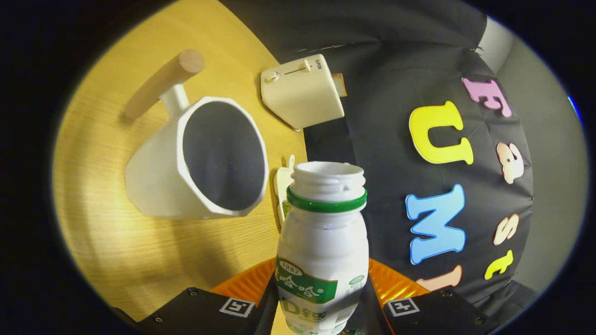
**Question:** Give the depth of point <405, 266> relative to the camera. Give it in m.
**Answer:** 0.556 m, roughly.

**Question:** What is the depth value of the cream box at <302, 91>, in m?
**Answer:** Depth: 0.341 m.

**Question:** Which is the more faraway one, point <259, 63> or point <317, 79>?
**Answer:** I'd go with point <259, 63>.

